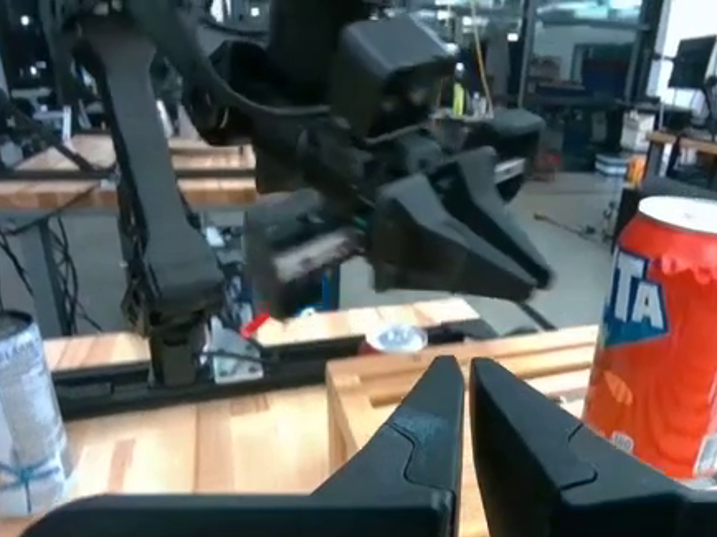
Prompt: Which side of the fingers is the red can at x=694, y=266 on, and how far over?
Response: Right by 3.7 in.

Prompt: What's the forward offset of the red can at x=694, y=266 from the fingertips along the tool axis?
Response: 3.9 in.

